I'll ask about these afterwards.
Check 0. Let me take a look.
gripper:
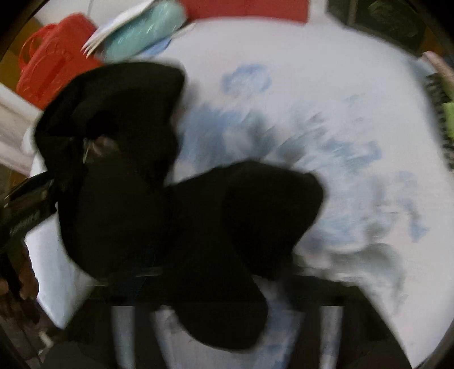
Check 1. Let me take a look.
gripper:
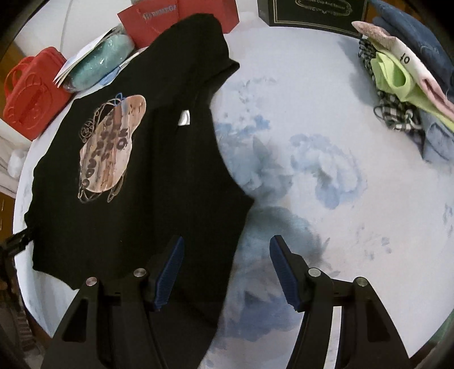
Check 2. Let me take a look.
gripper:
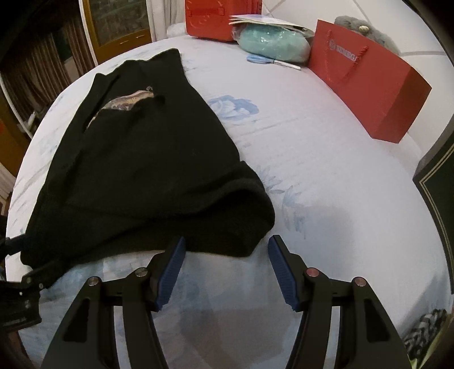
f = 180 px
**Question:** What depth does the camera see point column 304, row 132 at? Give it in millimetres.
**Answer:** 185 millimetres.

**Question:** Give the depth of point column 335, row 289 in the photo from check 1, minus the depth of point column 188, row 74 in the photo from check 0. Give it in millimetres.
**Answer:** -128 millimetres.

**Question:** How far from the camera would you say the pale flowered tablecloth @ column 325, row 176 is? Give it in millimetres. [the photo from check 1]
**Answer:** 144 millimetres.

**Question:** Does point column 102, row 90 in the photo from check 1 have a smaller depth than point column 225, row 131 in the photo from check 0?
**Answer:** No.

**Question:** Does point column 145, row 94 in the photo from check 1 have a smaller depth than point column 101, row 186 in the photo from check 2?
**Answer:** No.

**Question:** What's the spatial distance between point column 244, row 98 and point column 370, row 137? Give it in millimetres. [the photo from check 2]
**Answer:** 207 millimetres.

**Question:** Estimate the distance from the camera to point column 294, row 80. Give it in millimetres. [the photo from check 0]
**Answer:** 152 millimetres.

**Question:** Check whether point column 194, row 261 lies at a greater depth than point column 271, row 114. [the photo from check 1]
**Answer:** No.

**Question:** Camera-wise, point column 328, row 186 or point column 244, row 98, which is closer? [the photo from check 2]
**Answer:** Point column 328, row 186.

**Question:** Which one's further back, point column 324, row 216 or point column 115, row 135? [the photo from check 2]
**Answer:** Point column 115, row 135.

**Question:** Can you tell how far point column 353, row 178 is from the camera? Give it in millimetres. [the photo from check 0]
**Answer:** 117 millimetres.

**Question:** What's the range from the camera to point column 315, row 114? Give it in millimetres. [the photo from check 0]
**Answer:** 138 millimetres.

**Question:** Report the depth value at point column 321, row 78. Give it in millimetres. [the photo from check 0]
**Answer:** 145 millimetres.

